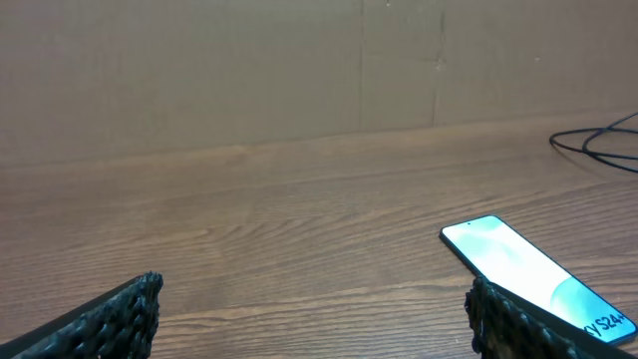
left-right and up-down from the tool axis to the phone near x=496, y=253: 178 mm right, 136 mm down
